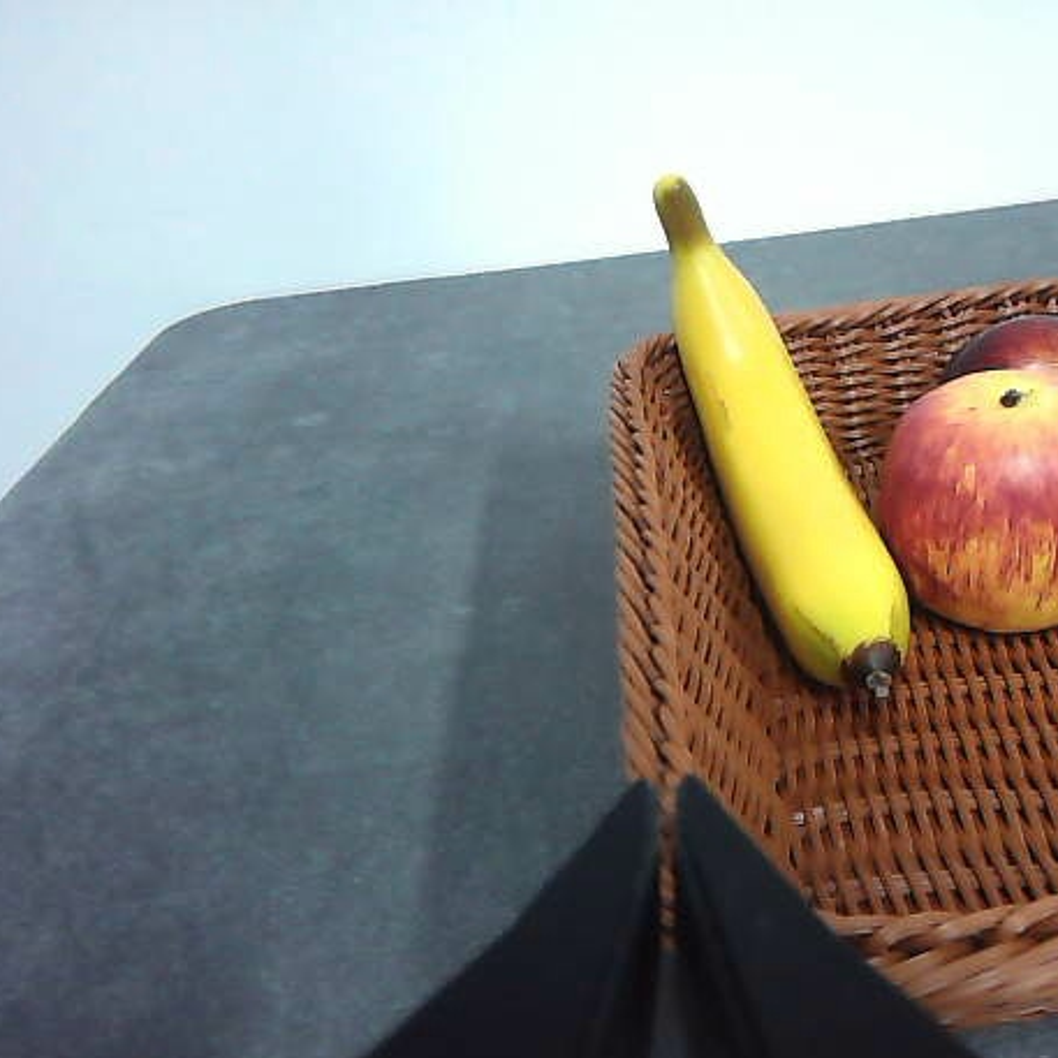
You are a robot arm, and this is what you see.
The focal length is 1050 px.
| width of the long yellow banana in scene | 3.7 centimetres |
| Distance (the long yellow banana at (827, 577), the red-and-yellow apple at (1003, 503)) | 5.1 centimetres |
